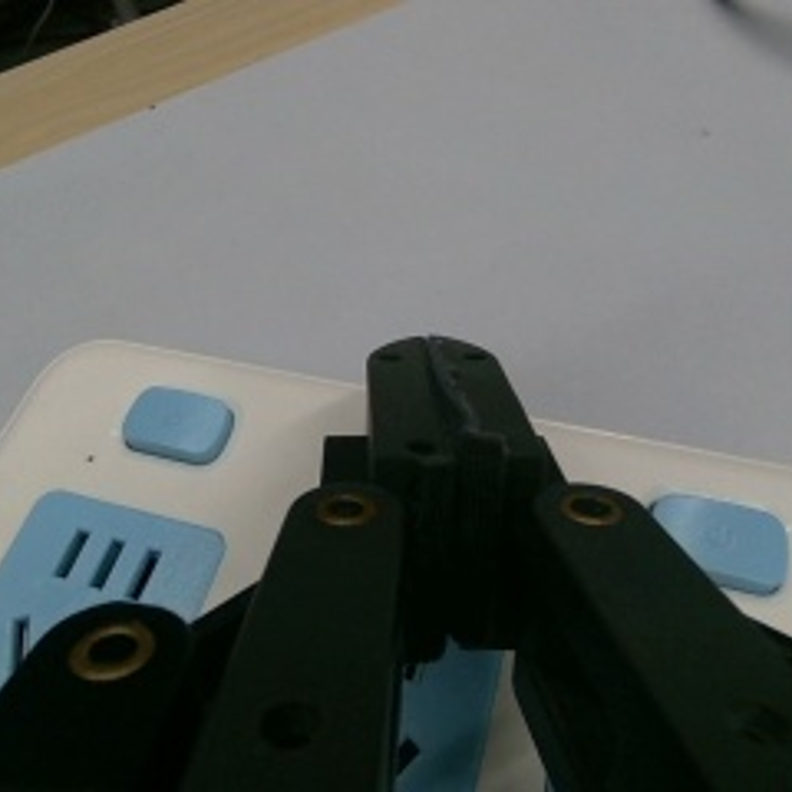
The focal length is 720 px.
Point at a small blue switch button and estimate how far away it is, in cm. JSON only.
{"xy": [179, 420], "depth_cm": 11.9}
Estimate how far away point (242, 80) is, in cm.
23.0
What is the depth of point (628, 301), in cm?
16.1
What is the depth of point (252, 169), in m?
0.20
